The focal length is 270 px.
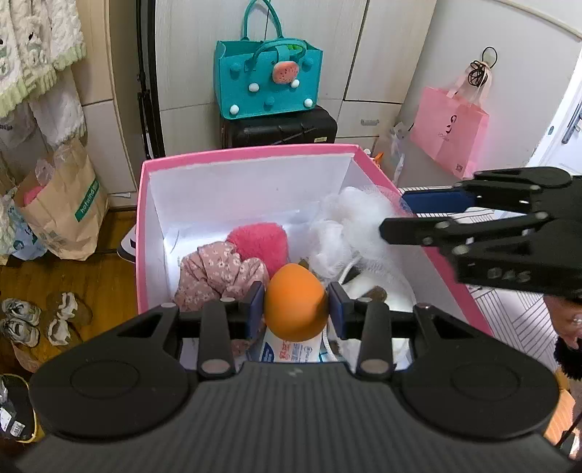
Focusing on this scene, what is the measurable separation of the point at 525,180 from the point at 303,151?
194 mm

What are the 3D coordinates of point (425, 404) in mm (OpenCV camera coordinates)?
(28, 39, 44)

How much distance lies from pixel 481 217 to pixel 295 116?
600 mm

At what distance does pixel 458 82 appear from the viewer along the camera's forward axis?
78.0 centimetres

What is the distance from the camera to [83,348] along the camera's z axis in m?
0.053

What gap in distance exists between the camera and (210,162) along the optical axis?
219 millimetres

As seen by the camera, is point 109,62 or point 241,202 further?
point 109,62

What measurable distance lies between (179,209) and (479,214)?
0.490 m

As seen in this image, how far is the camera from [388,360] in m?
0.062

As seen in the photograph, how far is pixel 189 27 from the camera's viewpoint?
1.952 feet

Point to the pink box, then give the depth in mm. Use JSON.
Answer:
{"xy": [247, 153], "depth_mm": 229}

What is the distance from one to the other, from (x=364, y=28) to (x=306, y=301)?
1.026 metres

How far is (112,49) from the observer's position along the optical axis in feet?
2.029

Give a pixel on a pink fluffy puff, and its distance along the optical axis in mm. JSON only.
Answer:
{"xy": [260, 242], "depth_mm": 250}

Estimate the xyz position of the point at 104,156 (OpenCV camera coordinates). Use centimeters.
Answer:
(-77.0, -27.8, 88.9)

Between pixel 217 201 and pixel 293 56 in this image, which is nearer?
pixel 217 201

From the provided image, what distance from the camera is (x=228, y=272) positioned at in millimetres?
211

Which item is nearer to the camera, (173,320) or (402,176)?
(173,320)

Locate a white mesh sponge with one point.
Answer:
(349, 229)

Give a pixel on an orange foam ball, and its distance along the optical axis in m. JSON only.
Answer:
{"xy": [295, 302], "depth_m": 0.134}

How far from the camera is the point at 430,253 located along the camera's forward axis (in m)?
0.195

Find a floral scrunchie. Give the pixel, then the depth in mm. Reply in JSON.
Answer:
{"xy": [215, 273], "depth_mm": 210}
